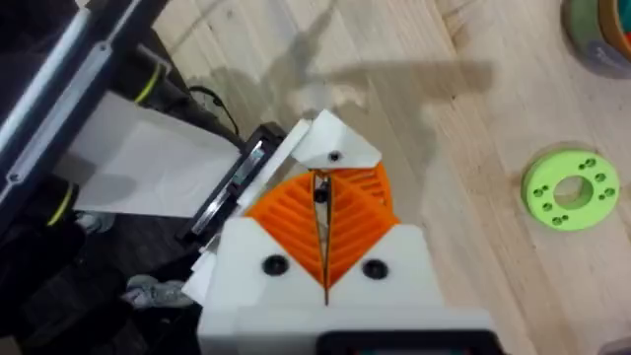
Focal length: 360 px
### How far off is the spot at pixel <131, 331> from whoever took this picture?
About 176.2 centimetres.

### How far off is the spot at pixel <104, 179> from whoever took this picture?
About 16.9 centimetres.

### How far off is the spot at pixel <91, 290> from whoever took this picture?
About 178.9 centimetres.

